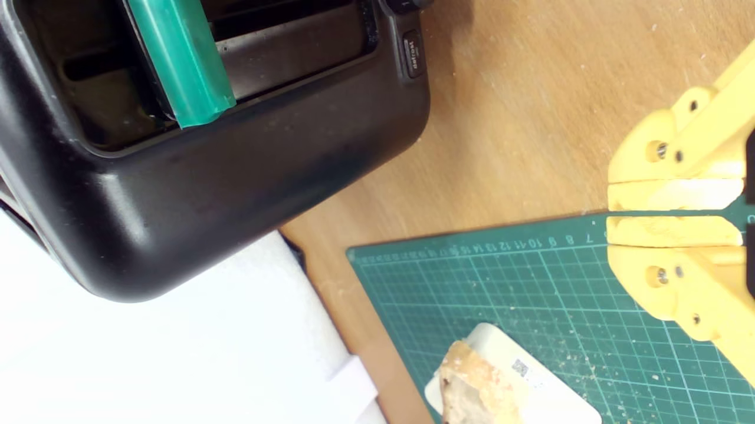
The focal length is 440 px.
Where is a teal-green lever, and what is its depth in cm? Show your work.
Location: (171, 19)
Opposite edges: (154, 67), (214, 43)
Span in pixels = √((214 − 154)² + (67 − 43)²) = 65 px
True span ≈ 2.5 cm
Distance = focal length × true span / span in pixels = 440 × 2.5 / 65 = 16.9 cm
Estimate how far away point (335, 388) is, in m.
0.667
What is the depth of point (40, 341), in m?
0.471
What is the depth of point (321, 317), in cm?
67.4
